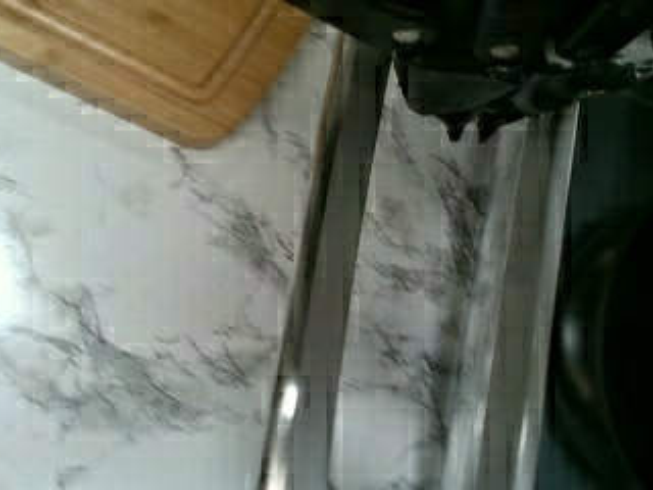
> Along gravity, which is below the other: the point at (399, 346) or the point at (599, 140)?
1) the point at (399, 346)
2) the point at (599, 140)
1
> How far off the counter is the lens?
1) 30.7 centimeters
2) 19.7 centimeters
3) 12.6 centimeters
1
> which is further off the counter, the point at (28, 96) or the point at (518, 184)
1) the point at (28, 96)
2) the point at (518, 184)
2
